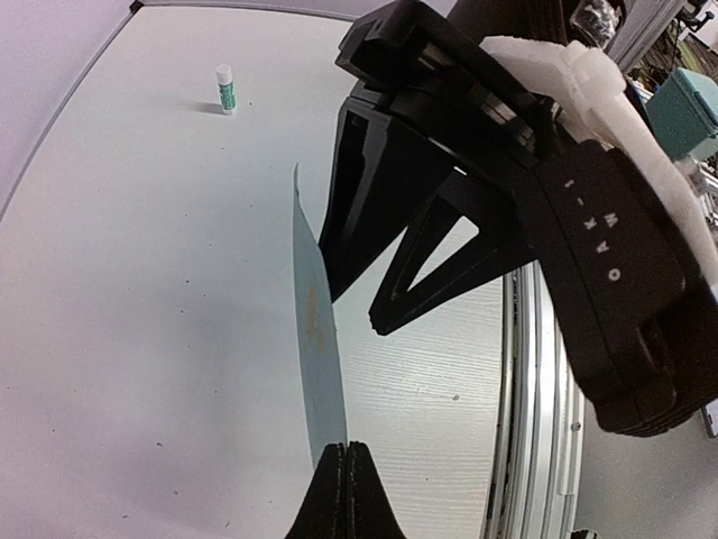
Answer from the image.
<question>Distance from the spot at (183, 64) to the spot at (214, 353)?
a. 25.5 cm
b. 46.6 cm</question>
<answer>b</answer>
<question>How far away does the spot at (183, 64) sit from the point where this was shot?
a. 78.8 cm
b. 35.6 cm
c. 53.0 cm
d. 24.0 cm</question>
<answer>c</answer>
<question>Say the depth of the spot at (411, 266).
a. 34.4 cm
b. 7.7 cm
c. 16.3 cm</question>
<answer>c</answer>
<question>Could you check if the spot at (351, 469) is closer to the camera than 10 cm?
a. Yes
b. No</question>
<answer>a</answer>
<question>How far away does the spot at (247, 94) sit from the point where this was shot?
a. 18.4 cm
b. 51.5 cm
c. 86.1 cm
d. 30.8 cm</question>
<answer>b</answer>
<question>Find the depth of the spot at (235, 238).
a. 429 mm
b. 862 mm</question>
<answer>a</answer>
